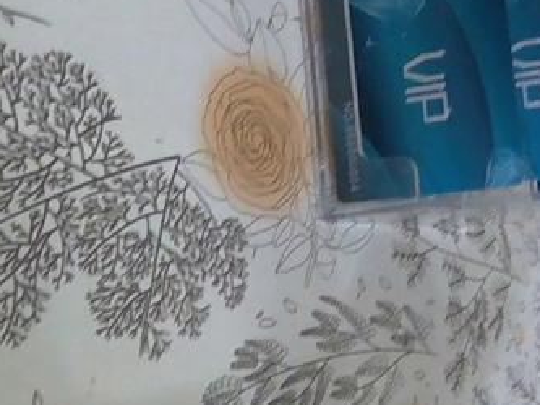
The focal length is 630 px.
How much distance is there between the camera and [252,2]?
0.598ft

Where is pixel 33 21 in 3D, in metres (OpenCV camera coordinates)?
(-0.048, -0.037, 0.133)

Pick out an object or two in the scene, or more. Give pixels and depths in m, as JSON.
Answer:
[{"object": "cards", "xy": [537, 38], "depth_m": 0.190}]

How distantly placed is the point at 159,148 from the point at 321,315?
70 millimetres

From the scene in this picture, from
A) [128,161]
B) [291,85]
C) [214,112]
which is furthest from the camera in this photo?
[291,85]

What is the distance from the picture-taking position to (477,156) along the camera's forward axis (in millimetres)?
180

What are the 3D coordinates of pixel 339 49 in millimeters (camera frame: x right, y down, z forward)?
(21, -46, 196)

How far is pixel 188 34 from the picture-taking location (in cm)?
16.3

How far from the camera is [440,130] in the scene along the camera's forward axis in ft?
0.605

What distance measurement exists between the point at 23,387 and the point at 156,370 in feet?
0.101

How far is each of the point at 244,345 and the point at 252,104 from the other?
0.066m

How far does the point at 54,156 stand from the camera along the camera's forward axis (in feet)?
0.430

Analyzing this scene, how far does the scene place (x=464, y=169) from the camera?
7.12 inches

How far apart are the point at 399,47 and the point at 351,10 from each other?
20 millimetres

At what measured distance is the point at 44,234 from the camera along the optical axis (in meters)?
0.127

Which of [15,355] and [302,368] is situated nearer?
[15,355]

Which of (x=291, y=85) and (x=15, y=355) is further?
(x=291, y=85)

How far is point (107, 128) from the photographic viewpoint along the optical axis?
142 mm
